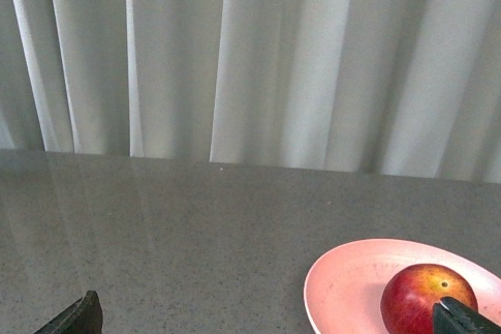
Q1. If we cropped this photo down to only its right half, would the apple still be in it?
A1. yes

Q2. Which direction, right or left, would a camera pan that heads away from the apple?
A2. left

